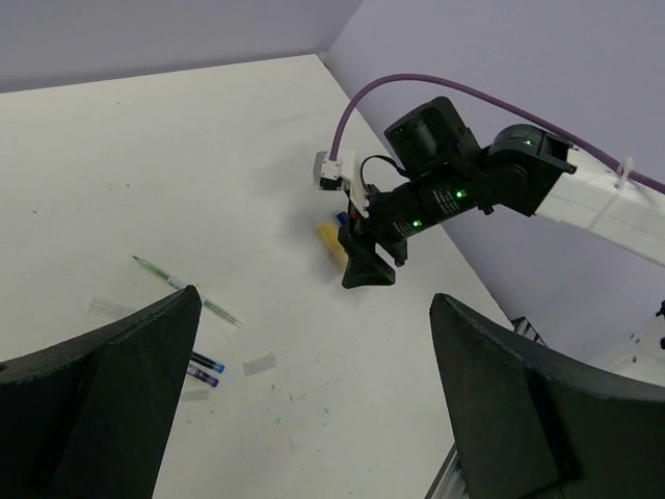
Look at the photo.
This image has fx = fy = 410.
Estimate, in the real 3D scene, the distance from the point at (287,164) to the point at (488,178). Somewhere around 0.356 meters.
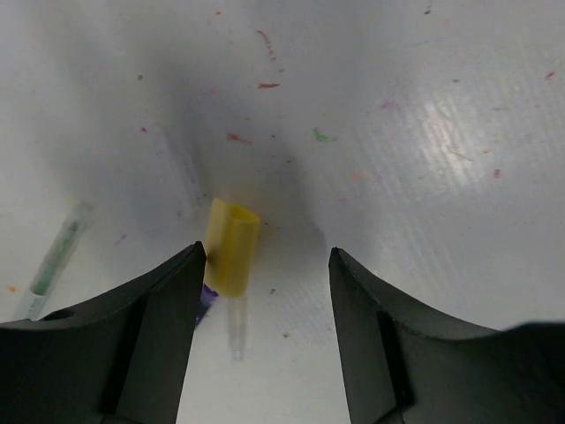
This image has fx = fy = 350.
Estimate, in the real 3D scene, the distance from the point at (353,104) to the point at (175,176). Somewhere around 0.087 meters.
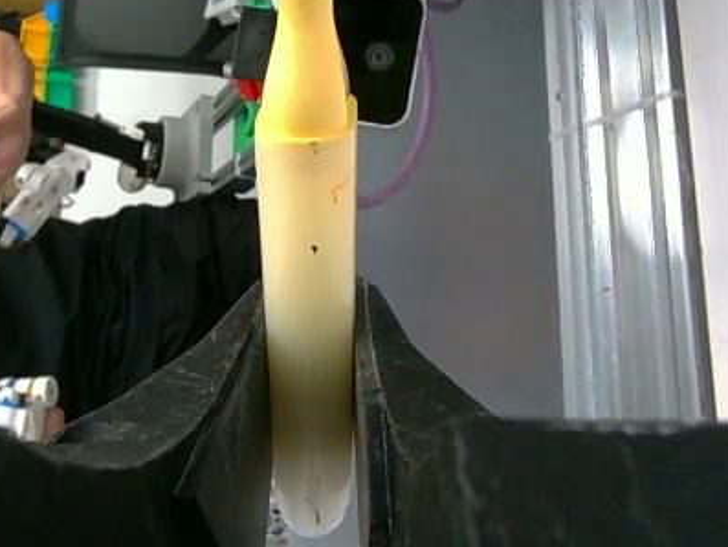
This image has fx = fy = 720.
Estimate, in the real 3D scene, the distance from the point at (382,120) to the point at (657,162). Somewhere around 0.224 meters.
